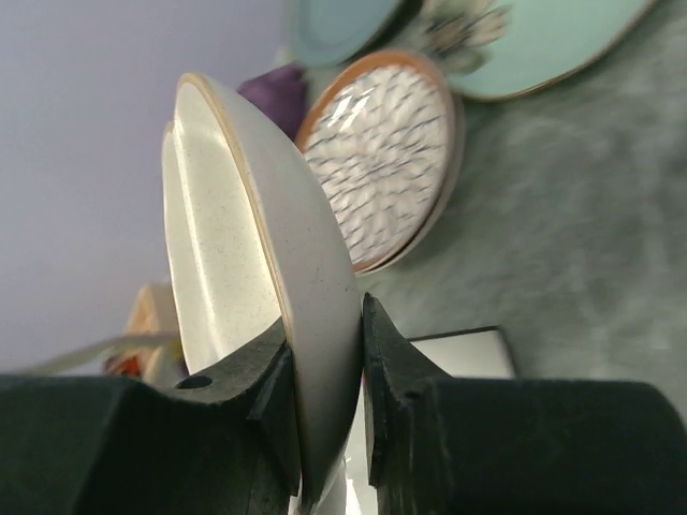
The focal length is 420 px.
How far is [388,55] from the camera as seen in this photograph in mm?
380

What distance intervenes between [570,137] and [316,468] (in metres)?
0.28

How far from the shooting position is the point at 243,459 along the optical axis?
0.07 meters

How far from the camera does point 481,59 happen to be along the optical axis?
0.35 m

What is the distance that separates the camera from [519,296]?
304 mm

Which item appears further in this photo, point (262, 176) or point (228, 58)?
point (228, 58)

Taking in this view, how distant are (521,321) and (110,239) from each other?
70.9 cm

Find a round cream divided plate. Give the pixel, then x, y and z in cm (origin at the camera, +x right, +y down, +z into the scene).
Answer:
(237, 247), at (-5.8, -0.4, 21.3)

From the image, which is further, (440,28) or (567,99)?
(440,28)

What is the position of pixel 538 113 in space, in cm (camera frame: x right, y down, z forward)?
(13.9, -10.6, 31.3)

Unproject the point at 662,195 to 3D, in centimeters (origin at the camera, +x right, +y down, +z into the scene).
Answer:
(18.5, -3.6, 24.8)

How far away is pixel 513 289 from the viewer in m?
0.31

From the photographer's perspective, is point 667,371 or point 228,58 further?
point 228,58

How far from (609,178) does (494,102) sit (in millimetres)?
115

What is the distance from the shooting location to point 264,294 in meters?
0.20

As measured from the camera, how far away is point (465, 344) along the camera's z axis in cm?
31.9

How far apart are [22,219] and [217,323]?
2.042 ft

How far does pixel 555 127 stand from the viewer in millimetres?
302
